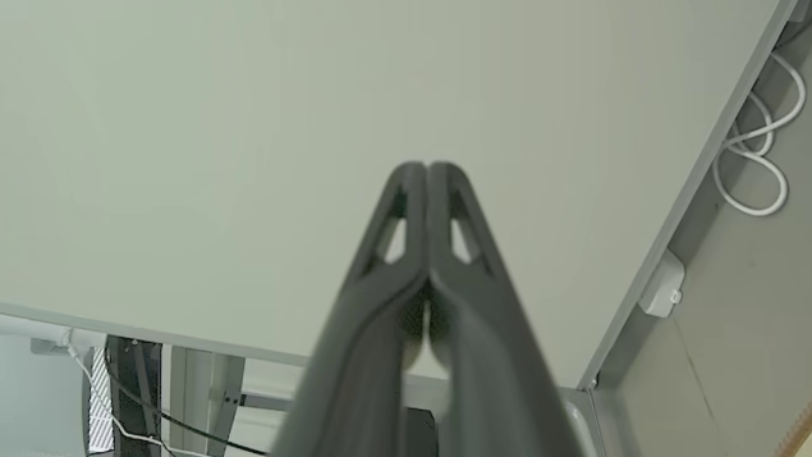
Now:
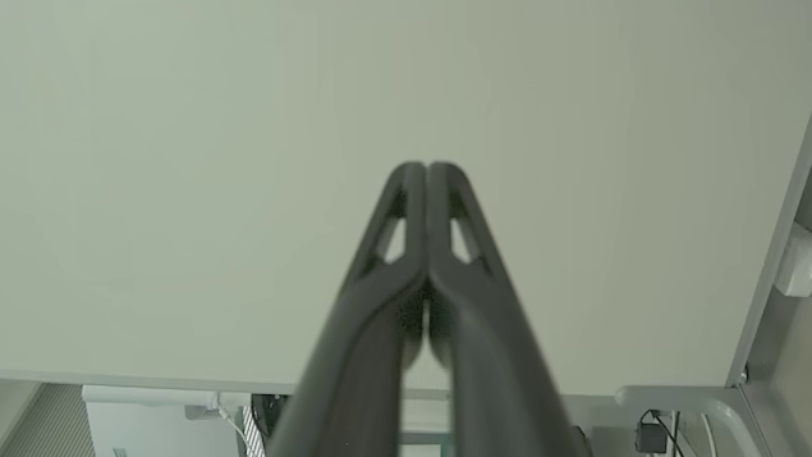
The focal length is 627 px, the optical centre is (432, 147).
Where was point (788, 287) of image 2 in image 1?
[649, 306]
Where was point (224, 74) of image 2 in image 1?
out of view
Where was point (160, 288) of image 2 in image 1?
[27, 210]
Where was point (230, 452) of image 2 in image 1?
[73, 393]
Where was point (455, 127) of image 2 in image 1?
[373, 99]
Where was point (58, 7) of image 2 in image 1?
out of view
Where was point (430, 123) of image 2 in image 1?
[348, 90]
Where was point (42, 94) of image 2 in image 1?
out of view
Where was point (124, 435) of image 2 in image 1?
out of view
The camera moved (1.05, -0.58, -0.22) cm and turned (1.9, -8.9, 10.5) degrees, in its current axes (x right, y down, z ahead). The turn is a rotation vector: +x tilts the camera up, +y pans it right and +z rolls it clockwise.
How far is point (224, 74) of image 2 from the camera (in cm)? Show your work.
In image 1: out of view, so can't triangulate
Depth: about 74.1 cm
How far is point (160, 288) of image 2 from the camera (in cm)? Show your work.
In image 1: (27, 210)
Lens distortion: small
Without the rotation = (27, 210) rotated by (-1.9, 8.9, -10.5) degrees = (169, 284)
Disparity in x = 169 - 160 = 9 px, too small to triangulate
Depth: about 90.3 cm
